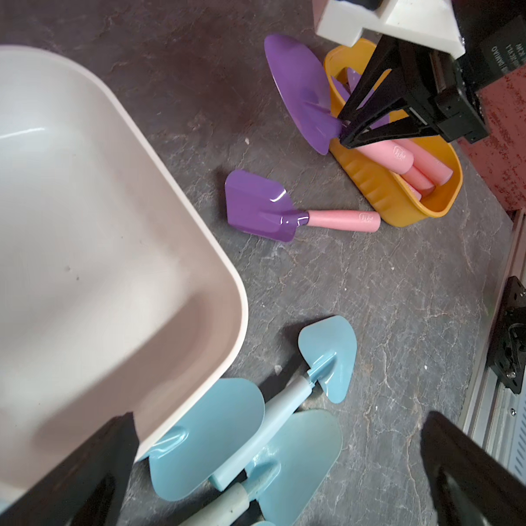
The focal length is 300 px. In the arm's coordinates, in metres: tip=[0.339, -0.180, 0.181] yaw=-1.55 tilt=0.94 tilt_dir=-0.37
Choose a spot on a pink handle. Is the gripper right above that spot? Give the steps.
Pink handle: pixel (339, 220)
Going straight down, the gripper lands at: (198, 407)
Offset right in the picture ≈ 0.163 m
Offset up in the picture ≈ 0.184 m
Picture right, in the arm's axes = (cos(yaw), sin(yaw)) = (cos(-1.55), sin(-1.55)) = (0.021, -1.000)
Picture up, in the arm's axes = (-sin(yaw), cos(yaw)) = (1.000, 0.021)
Move = offset right × picture right + offset up × picture up = 0.163 × (0.021, -1.000) + 0.184 × (1.000, 0.021) = (0.187, -0.159) m
Target = tip + move = (0.339, -0.180) + (0.187, -0.159) = (0.526, -0.339) m
Length of the move = √(0.187² + (-0.159)²) = 0.245 m
Lined up (within 0.02 m)? 0.245 ≥ 0.02, so no
